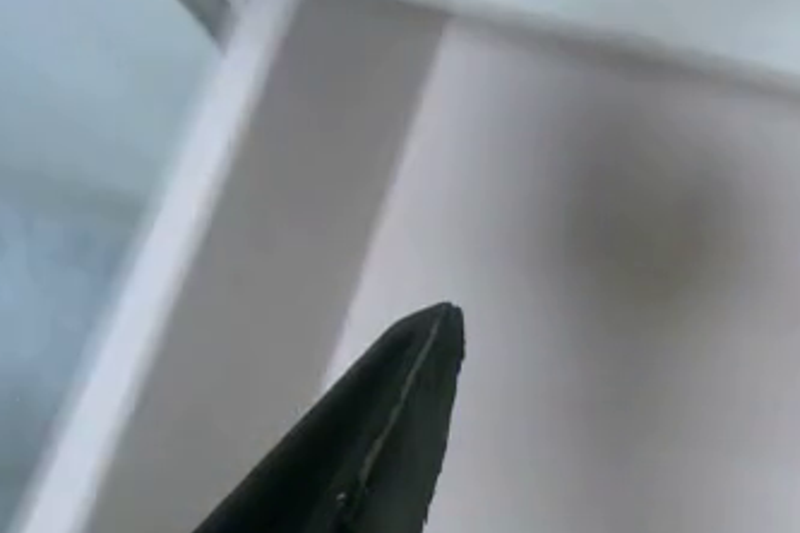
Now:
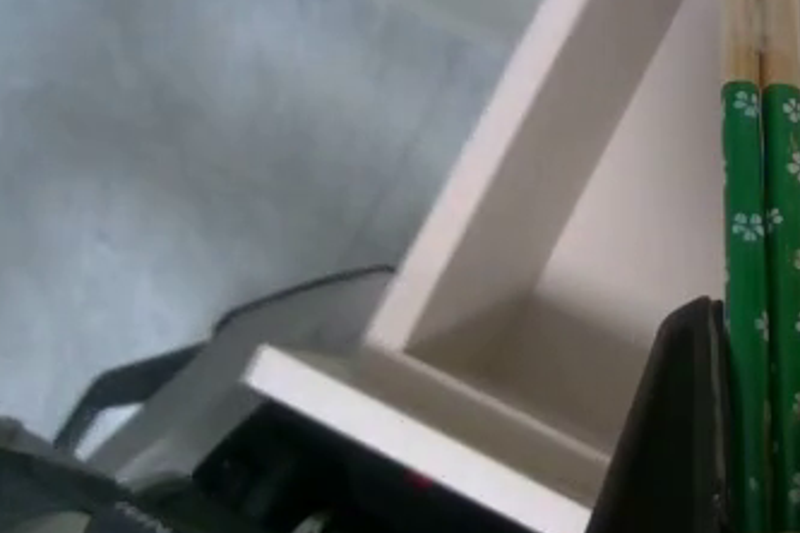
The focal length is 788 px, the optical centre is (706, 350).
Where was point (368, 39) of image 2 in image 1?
[88, 275]
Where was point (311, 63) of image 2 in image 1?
[18, 315]
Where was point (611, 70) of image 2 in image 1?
[285, 310]
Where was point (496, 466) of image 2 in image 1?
out of view
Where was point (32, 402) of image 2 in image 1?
out of view
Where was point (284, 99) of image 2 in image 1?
out of view
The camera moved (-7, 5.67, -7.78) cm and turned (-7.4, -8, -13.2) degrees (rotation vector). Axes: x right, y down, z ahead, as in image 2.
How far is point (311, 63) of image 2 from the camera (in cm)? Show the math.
In image 1: (18, 315)
Lens distortion: small
Corrected for the turn = (18, 315) rotated by (7.4, 8, 13.2) degrees = (211, 88)
Disparity in x = 211 - 311 = -100 px
Pixels from centre = 211 - 706 = -495 px
Depth = (focal length × move right - pixels from centre × move ahead) / disparity = (788 × (-7) - (-495) × (-7.78)) / (-100) = (-5516 - 3851.1) / (-100) = -9367.1 / (-100) = 93.7 cm
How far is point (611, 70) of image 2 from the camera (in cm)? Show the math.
In image 1: (285, 310)
Lens distortion: small
Corrected for the turn = (285, 310) rotated by (7.4, 8, 13.2) degrees = (440, 133)
Disparity in x = 440 - 611 = -171 px
Pixels from centre = 440 - 706 = -266 px
Depth = (focal length × move right - pixels from centre × move ahead) / disparity = (788 × (-7) - (-266) × (-7.78)) / (-171) = (-5516 - 2069.48) / (-171) = -7585.48 / (-171) = 44.4 cm
